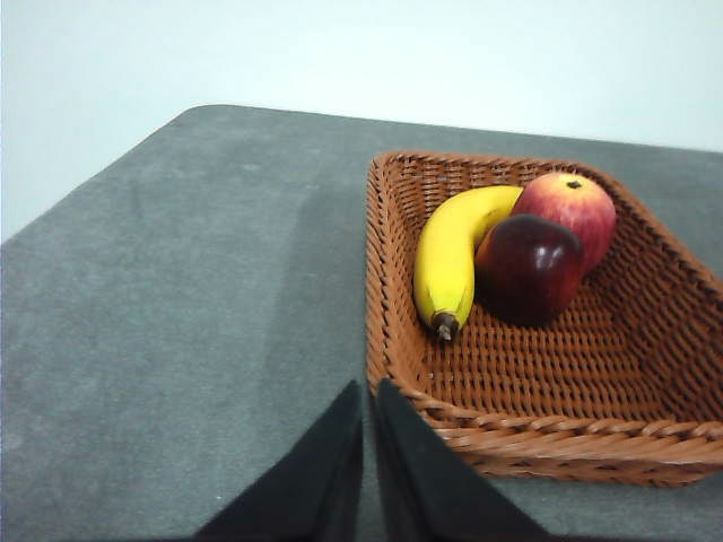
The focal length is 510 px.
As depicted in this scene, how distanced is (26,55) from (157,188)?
0.376 meters

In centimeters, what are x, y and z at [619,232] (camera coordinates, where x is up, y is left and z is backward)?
(2.8, -17.6, -36.4)

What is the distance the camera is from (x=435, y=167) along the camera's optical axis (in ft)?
1.398

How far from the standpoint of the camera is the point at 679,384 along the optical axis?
0.892ft

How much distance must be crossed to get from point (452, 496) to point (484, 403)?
204mm

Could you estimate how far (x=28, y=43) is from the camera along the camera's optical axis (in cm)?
66.2

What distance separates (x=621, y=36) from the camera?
64.2 centimetres

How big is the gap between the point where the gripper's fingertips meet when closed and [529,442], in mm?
93

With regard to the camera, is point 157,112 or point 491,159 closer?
point 491,159

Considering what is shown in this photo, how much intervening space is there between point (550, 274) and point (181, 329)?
0.223 meters

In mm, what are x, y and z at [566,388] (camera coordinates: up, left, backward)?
(-64, -107, -280)

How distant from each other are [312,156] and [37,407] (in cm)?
39.3

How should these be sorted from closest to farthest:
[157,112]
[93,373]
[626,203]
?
[93,373]
[626,203]
[157,112]

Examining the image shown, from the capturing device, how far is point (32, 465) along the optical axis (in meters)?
0.230

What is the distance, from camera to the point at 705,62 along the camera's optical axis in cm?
65.4

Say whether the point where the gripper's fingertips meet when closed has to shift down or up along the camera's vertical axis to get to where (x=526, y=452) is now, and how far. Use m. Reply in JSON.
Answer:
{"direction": "down", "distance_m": 0.037}

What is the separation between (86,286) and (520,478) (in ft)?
0.960

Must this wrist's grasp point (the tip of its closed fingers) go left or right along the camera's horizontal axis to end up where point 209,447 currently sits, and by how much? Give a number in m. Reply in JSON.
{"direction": "left", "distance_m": 0.077}

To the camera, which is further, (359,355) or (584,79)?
(584,79)

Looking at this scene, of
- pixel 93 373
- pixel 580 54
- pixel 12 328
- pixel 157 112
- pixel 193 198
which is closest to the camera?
pixel 93 373

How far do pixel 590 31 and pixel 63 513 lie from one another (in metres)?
0.708

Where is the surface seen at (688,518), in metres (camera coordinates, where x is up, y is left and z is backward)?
(-0.111, -0.143, -0.230)

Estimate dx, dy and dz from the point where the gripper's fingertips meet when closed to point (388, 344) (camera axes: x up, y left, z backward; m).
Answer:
(-0.002, -0.007, -0.096)

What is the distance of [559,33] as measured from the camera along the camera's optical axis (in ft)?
2.111

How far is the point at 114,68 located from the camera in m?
0.683

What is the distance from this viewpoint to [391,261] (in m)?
0.282

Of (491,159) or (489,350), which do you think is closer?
(489,350)
